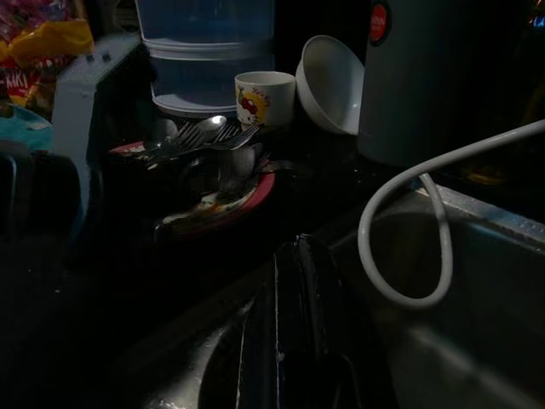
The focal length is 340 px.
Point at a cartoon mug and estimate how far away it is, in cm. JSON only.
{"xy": [266, 93], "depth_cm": 43.9}
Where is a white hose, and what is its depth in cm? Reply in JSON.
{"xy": [419, 170], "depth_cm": 32.5}
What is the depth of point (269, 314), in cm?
7.5
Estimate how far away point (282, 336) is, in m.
0.068
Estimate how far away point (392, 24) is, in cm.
34.1
